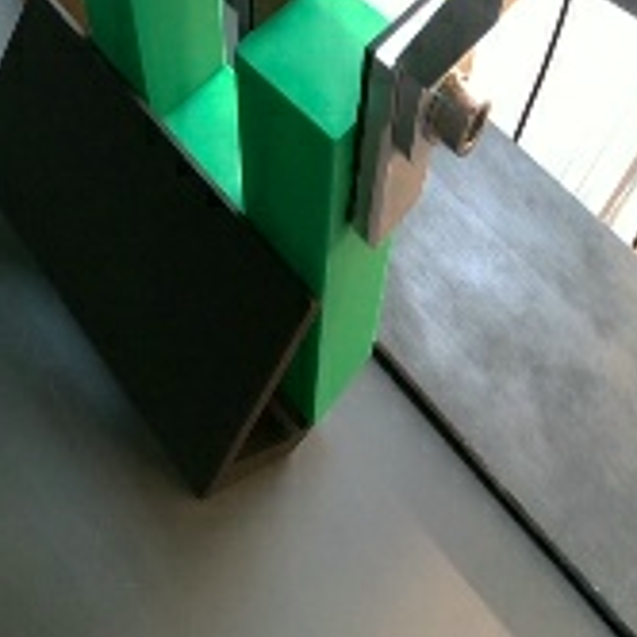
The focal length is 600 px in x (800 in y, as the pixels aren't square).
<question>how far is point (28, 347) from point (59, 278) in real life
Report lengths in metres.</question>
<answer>0.030 metres</answer>
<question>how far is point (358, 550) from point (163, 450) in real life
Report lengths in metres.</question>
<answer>0.072 metres</answer>
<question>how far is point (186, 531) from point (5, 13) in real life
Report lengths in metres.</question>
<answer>0.302 metres</answer>
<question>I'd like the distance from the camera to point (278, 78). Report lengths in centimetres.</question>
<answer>Close to 12.4 centimetres.</answer>
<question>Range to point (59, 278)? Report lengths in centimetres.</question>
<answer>Maybe 17.1 centimetres.</answer>
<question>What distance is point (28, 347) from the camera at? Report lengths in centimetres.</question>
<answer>That's 14.6 centimetres.</answer>
